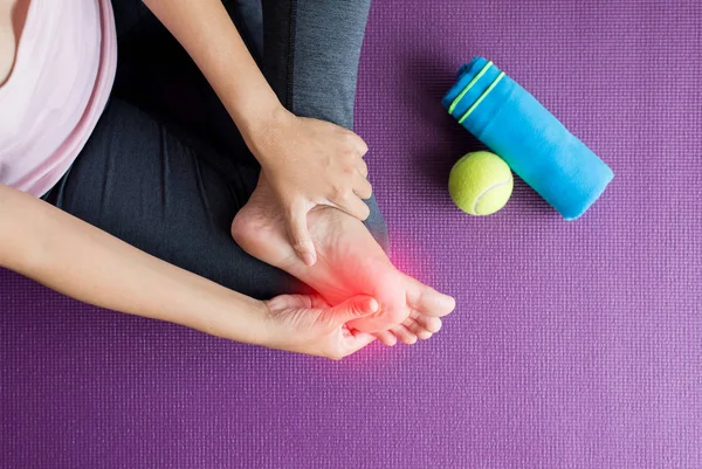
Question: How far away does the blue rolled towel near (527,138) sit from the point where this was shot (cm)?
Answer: 97.7 cm

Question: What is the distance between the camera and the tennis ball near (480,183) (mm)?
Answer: 980 mm

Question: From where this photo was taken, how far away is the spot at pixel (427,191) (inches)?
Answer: 40.9 in

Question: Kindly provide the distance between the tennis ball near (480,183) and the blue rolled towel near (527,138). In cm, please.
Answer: 6.6 cm

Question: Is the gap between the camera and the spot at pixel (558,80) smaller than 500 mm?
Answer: No

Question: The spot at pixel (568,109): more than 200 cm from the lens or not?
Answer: No

